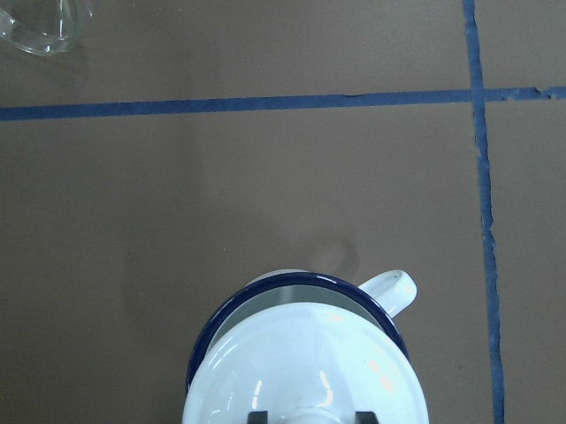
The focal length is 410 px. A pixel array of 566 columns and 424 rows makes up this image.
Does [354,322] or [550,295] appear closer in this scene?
[354,322]

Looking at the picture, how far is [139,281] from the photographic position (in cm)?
29.6

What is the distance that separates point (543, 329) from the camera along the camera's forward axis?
12.06 inches

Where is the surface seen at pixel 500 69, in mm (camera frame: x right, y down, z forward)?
(166, -111, 314)

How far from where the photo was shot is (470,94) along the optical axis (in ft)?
1.025

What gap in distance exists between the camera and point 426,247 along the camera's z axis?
30.6cm

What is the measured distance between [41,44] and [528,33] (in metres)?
0.368

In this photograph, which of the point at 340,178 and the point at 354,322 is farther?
the point at 340,178

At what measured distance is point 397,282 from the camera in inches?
9.33

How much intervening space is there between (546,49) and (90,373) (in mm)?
418

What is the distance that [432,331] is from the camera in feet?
0.994

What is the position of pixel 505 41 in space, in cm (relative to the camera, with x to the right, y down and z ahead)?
(17.1, -13.4, 31.5)

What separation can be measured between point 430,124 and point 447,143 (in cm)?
2.0

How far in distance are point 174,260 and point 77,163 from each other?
0.100 m

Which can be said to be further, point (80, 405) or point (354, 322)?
point (80, 405)

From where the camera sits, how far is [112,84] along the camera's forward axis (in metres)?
0.302

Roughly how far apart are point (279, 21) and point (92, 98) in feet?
0.490

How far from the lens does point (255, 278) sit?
298 millimetres

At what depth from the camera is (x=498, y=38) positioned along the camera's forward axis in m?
0.315

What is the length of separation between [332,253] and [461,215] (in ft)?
0.330

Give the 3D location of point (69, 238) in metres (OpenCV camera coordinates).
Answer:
(-0.154, 0.017, 0.296)
